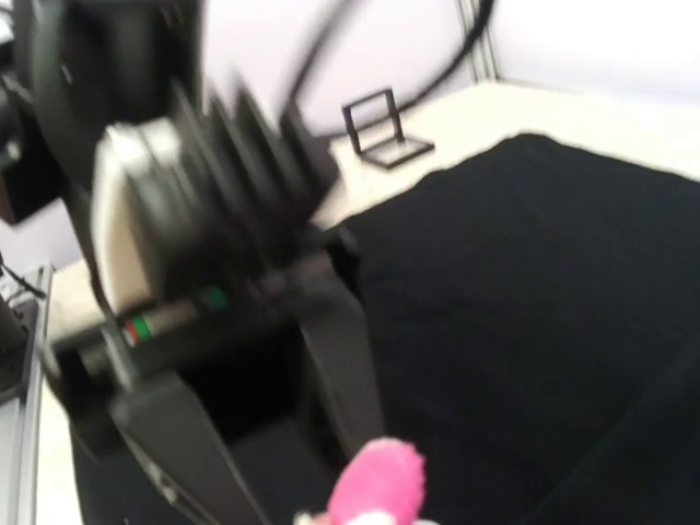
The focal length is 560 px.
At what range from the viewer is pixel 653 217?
1.314ft

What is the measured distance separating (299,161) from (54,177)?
0.584 ft

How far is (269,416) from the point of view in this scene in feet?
0.58

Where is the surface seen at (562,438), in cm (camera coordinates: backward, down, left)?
(-26.2, 8.8, -10.9)

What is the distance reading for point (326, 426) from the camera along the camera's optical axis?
0.16m

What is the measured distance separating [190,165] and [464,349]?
28.1 centimetres

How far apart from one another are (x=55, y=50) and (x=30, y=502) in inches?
12.31

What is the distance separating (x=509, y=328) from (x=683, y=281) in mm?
120

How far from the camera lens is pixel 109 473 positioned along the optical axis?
332 mm

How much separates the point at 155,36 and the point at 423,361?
0.25 m

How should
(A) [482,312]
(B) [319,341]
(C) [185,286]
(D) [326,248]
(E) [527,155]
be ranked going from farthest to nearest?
(E) [527,155] > (A) [482,312] > (D) [326,248] > (B) [319,341] > (C) [185,286]

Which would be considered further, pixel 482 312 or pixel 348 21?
pixel 348 21

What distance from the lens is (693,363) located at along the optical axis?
0.891ft

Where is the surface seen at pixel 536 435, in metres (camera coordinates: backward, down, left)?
(-0.269, 0.088, -0.098)

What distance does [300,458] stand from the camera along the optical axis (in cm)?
30.2

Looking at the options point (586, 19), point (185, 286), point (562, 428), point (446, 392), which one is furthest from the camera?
point (586, 19)

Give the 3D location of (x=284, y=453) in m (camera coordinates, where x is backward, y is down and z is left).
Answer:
(-0.309, 0.109, 0.034)

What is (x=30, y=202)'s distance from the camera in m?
0.22

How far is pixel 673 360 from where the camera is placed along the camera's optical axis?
0.913ft

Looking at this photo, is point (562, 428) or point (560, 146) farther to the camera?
point (560, 146)

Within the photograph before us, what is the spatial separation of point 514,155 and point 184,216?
1.739ft

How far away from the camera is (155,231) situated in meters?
0.09

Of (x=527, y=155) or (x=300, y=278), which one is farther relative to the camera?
(x=527, y=155)
